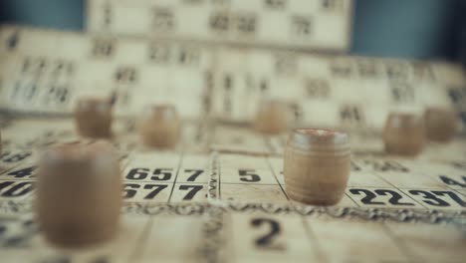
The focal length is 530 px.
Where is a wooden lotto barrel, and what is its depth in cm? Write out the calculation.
Location: (79, 193)
Edges: (74, 245), (84, 144)
Size in pixels = sqrt((84 - 74)^2 + (245 - 144)^2) = 101 px
True size: about 2.5 cm
Depth = focal length * true size / size in pixels = 530 * 2.5 / 101 = 13.1 cm
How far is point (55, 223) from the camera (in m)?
0.13
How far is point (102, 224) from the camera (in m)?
0.13
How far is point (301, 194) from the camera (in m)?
0.16
